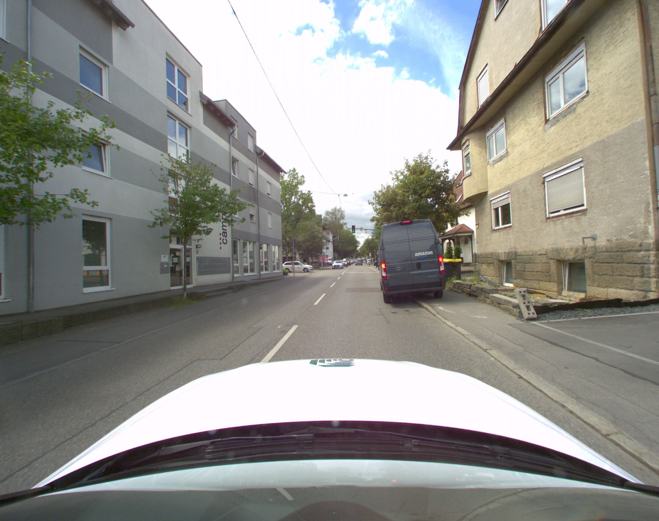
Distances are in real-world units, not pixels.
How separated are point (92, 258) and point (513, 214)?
17.2 meters

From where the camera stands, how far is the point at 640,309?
6002 millimetres

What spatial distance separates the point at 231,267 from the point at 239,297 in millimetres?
6311

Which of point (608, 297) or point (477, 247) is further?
point (477, 247)

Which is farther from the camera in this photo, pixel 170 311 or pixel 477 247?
pixel 477 247

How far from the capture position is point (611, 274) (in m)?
7.20

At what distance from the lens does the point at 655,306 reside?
5957 mm

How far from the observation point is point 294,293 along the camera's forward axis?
43.8ft

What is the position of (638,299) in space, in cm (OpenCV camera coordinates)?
(738, 91, 656)

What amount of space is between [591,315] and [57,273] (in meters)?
14.4

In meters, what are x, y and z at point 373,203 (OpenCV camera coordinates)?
(3.29, -4.27, 20.63)

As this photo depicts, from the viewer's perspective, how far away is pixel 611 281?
7.20 meters

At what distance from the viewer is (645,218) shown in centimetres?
633

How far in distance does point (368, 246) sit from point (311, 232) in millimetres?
31153

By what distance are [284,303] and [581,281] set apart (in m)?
9.82

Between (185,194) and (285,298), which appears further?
(285,298)

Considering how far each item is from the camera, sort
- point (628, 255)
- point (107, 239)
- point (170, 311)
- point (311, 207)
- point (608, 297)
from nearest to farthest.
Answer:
point (628, 255)
point (608, 297)
point (170, 311)
point (107, 239)
point (311, 207)

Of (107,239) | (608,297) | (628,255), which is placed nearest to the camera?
(628,255)

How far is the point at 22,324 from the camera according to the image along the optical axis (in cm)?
617

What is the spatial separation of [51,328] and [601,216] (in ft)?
47.5

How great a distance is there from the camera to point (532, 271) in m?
10.4

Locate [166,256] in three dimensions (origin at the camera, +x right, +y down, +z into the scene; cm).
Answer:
(-767, -20, 1274)

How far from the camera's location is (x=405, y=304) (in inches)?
365
